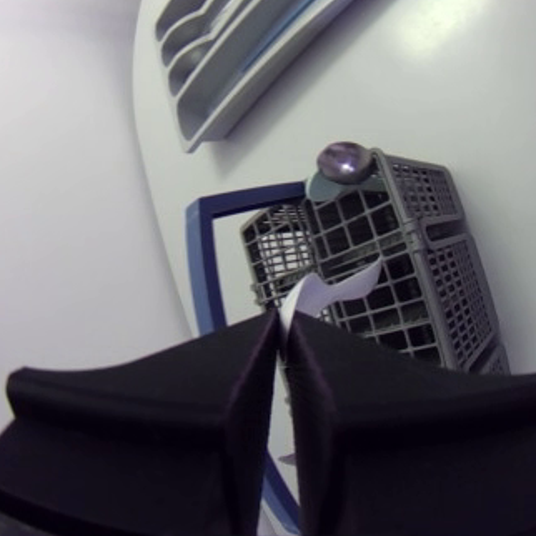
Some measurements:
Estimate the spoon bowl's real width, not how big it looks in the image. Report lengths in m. 0.034 m.
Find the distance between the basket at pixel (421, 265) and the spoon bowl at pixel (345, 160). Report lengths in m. 0.075 m.
